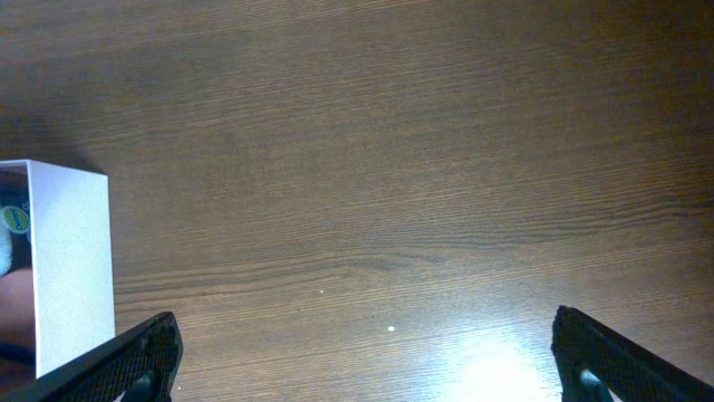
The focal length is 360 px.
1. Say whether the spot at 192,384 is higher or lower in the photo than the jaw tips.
Lower
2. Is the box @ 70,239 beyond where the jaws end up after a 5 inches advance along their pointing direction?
Yes
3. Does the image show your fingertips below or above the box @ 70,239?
Below
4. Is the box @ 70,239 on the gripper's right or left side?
left
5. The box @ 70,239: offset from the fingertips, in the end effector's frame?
9.6 inches left, then 3.5 inches down, then 7.6 inches forward
